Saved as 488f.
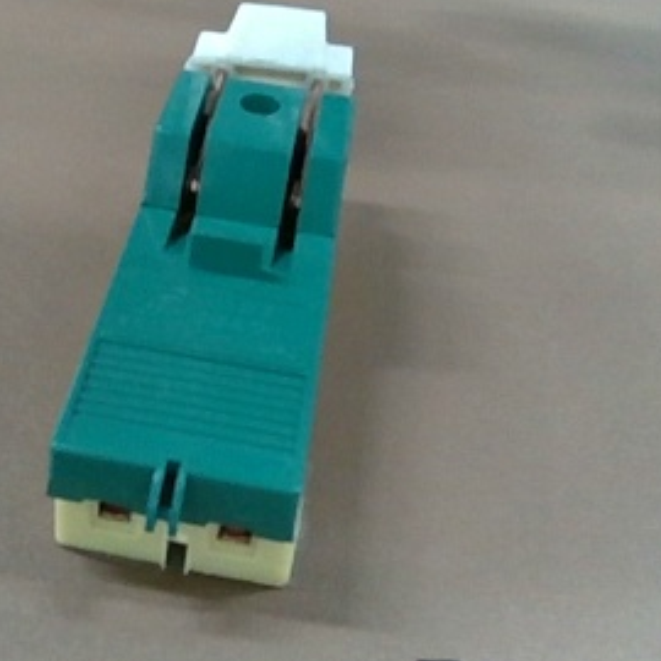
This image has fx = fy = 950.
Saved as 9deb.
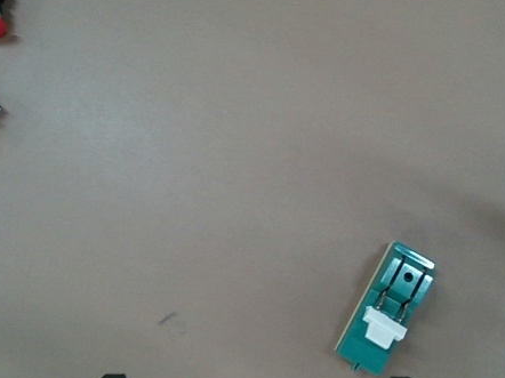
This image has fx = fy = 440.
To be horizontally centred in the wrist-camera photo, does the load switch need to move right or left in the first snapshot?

right

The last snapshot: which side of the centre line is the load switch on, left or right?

right

